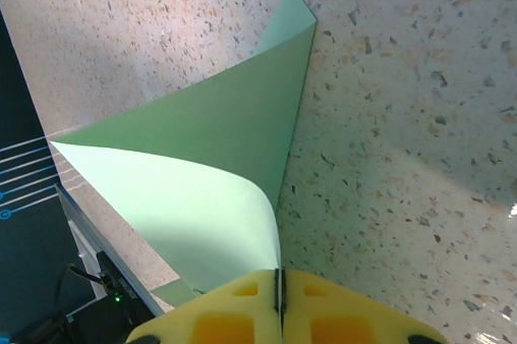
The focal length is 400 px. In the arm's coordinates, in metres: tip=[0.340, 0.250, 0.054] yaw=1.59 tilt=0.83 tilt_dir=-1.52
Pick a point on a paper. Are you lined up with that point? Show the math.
Paper: pixel (204, 170)
Where the gripper would land if lowered vertically: (395, 208)
Gap right in the picture ~ -0.027 m
Gap up in the picture ~ 0.023 m
Picture right, in the arm's axes = (cos(yaw), sin(yaw)) = (cos(1.59), sin(1.59)) = (-0.019, 1.000)
Picture up, in the arm's axes = (-sin(yaw), cos(yaw)) = (-1.000, -0.019)
Move = gap right * picture right + gap up * picture up = -0.027 * (-0.019, 1.000) + 0.023 * (-1.000, -0.019) = (-0.022, -0.027) m
Goal = tip + move = (0.340, 0.250) + (-0.022, -0.027) = (0.318, 0.223) m
Distance to move = sqrt((-0.022)**2 + (-0.027)**2) = 0.035 m
Lined up (within 0.02 m)? 0.035 >= 0.02, so no
